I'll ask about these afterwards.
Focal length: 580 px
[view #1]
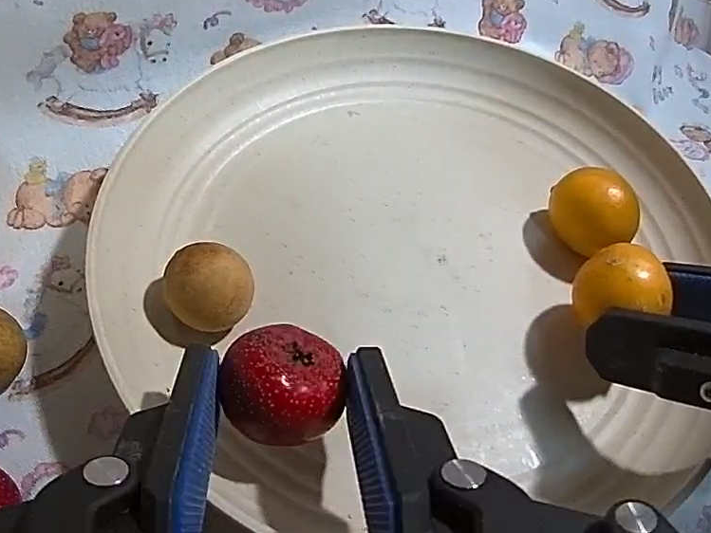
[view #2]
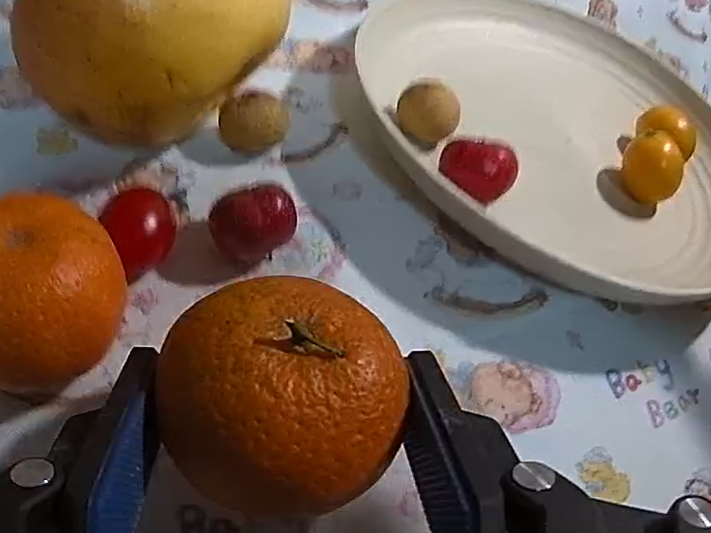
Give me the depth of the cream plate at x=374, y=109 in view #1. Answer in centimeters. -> 21.2
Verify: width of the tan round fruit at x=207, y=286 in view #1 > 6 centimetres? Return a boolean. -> False
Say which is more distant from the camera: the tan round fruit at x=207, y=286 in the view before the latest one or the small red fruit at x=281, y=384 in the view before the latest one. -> tan round fruit
